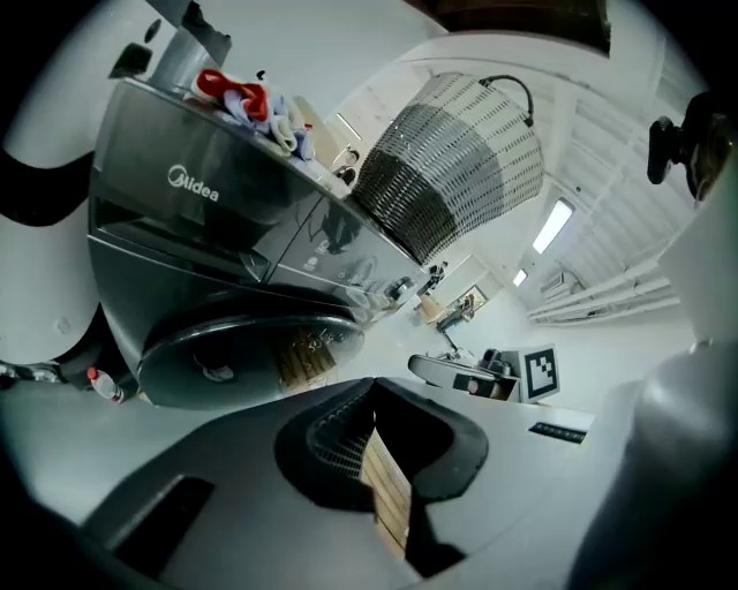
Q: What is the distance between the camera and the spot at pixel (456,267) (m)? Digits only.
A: 5.371
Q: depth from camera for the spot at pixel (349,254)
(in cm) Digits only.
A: 22.3
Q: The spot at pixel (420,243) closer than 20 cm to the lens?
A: No.
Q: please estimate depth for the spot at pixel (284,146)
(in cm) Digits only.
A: 17.2
